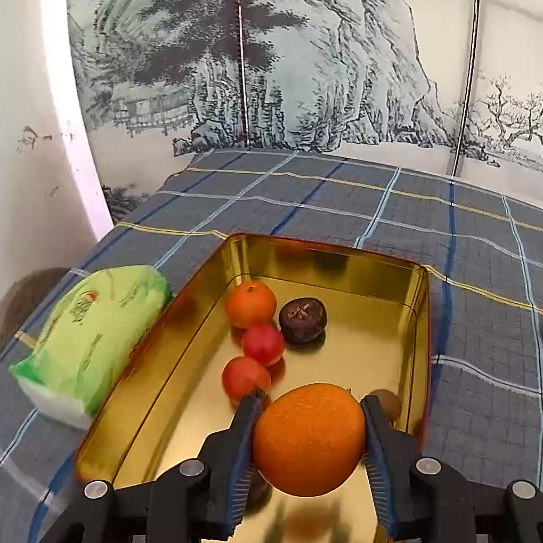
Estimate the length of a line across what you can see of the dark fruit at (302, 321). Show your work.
Real size ≈ 3.5 cm
Endpoints: (299, 298), (306, 342)
Apparent size = sqrt((306 - 299)^2 + (342 - 298)^2) = 45 px
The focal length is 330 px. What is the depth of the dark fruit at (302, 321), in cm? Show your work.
Distance from the camera = focal length * real size / apparent size = 330 * 3.5 / 45 = 25.7 cm
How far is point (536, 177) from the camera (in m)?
0.596
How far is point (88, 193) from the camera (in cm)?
80.4
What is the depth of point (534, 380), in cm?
23.1
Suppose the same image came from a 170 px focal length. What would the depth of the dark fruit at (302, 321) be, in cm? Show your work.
Distance from the camera = focal length * real size / apparent size = 170 * 3.5 / 45 = 13.2 cm
